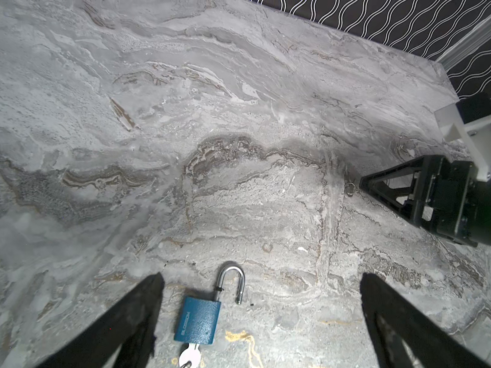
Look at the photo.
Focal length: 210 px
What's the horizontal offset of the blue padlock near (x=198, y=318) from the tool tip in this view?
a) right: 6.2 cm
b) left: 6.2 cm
b

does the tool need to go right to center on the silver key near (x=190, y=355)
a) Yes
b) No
b

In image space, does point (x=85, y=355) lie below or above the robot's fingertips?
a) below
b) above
a

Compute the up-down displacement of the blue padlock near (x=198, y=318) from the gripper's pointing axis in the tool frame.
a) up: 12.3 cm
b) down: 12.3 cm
b

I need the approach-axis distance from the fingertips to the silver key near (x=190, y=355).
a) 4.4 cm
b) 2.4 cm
a

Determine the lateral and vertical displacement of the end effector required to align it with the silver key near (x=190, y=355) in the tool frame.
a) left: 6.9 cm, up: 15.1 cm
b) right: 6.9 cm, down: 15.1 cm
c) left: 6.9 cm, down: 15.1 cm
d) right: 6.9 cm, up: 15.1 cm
c

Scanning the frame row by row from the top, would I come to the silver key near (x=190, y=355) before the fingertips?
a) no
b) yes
a

